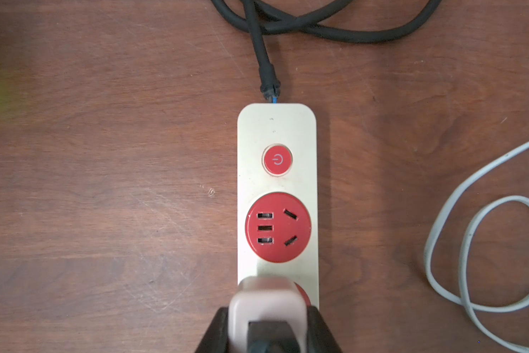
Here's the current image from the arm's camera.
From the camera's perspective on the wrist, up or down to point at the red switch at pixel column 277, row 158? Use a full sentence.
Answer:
For pointing at the red switch at pixel column 277, row 158, the required shift in the wrist image is up.
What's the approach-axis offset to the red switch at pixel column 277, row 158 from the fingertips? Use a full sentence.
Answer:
To be level with the red switch at pixel column 277, row 158, the gripper must still advance 0.065 m.
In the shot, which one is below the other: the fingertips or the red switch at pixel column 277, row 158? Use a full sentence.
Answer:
The fingertips appear below the red switch at pixel column 277, row 158 in the shot.
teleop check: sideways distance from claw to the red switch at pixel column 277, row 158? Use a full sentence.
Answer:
I need to move sideways to line up with the red switch at pixel column 277, row 158, and the move is 0.003 m to the right.
